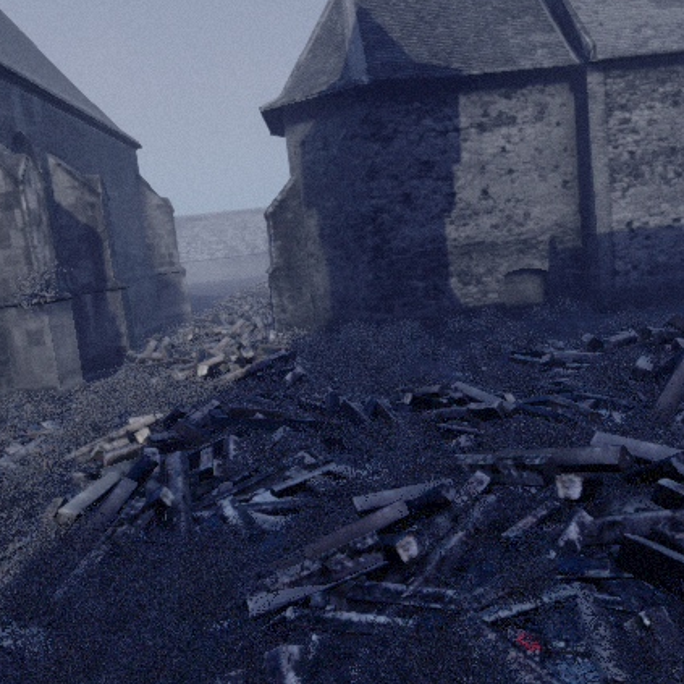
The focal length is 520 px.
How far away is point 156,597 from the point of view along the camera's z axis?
408 centimetres

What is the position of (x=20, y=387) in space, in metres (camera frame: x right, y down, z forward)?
(-7.11, 0.94, 11.67)

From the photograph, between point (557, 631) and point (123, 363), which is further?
point (123, 363)

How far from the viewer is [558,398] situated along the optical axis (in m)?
7.60

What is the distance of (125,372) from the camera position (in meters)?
12.8

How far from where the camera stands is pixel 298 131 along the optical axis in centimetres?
1570

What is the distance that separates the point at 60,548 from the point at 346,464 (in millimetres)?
3159

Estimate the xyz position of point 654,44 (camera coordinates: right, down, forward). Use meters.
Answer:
(8.45, -8.07, 13.21)

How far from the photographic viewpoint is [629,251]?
47.4 ft

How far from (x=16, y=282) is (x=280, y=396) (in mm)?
6617

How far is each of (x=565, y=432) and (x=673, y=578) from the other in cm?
250

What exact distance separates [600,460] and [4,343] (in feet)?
39.0

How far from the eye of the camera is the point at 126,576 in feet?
13.9

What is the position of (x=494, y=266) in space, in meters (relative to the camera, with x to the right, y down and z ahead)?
(4.49, -2.30, 15.06)

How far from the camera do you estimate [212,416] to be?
7.52 metres

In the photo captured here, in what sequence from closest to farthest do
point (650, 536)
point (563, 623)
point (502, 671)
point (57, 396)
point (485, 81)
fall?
1. point (502, 671)
2. point (563, 623)
3. point (650, 536)
4. point (57, 396)
5. point (485, 81)

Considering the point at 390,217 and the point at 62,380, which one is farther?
the point at 390,217

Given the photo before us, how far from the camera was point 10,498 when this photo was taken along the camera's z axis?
6336mm

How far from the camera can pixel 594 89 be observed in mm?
13572

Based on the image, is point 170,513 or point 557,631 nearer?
point 557,631

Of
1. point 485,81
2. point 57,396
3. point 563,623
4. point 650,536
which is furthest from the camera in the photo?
point 485,81

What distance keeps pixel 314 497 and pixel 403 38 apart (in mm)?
13968

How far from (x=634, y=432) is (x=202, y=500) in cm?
487
